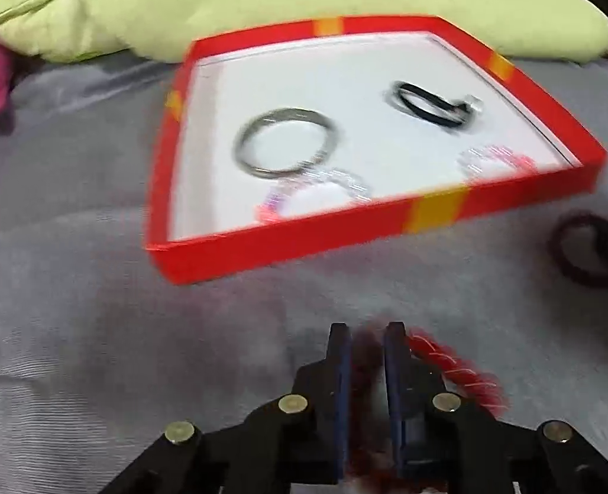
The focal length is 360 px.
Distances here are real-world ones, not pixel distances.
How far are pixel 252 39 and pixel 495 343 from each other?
33.8 centimetres

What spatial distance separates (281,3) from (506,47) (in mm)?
268

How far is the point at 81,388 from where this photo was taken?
5.18 inches

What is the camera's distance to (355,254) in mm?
169

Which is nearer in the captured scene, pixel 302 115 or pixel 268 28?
pixel 302 115

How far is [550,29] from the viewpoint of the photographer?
319 mm

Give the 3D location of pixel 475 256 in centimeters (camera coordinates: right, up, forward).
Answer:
(8.2, -0.5, 16.1)

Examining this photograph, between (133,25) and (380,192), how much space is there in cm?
30.3

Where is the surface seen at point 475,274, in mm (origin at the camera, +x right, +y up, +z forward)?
(79, -13, 155)

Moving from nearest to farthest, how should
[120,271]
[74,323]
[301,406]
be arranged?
1. [301,406]
2. [74,323]
3. [120,271]

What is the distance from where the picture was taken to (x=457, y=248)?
0.165 m

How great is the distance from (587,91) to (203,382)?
18.64 inches

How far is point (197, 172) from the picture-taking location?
0.715 ft

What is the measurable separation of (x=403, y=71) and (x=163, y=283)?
0.254 metres

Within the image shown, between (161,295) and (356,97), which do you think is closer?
(161,295)

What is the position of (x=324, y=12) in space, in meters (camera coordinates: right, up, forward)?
(0.013, 0.238, 0.315)

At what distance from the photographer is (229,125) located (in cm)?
24.6

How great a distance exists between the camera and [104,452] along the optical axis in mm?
114

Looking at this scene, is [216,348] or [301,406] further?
[216,348]

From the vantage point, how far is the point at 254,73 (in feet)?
0.973

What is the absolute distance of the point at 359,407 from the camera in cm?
12.3

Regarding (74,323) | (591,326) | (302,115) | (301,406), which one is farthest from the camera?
(302,115)

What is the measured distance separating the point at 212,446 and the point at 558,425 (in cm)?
7.8
